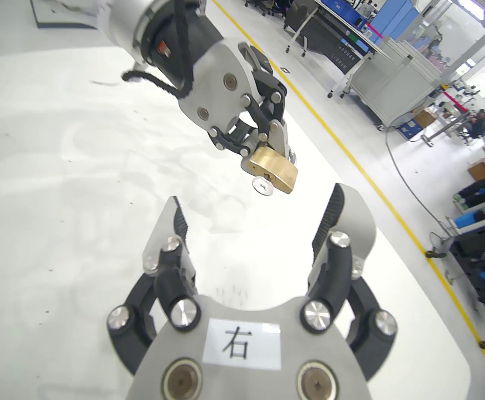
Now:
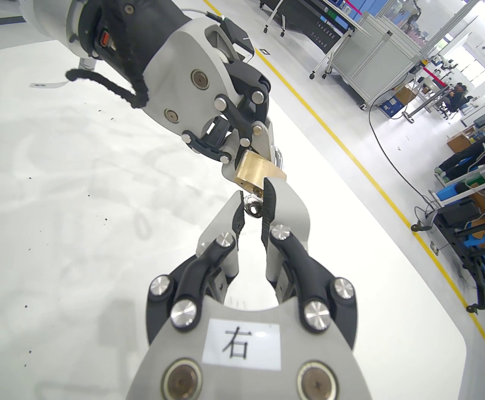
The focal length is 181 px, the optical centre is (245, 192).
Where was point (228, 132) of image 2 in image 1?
[247, 134]
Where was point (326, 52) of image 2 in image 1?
[345, 73]
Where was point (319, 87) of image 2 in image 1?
[336, 106]
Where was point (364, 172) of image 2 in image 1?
[378, 193]
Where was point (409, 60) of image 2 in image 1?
[429, 84]
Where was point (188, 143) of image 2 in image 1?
[214, 137]
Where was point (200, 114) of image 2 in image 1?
[227, 112]
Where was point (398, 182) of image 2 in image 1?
[413, 206]
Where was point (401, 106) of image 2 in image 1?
[420, 129]
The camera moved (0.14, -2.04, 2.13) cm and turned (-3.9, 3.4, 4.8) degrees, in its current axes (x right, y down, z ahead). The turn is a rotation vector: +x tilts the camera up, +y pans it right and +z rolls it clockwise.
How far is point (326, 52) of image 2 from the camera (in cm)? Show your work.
Match in image 1: (345, 73)
Lens distortion: too large to triangulate
Depth by eye ≈ 237.1 cm
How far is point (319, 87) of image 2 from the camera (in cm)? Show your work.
Match in image 1: (336, 106)
Lens distortion: small
Without the rotation = (336, 106) rotated by (3.9, -3.4, -4.8) degrees = (318, 86)
Shift in x = 318 - 319 = -1 px, too small to triangulate
Depth by eye ≈ 239.5 cm
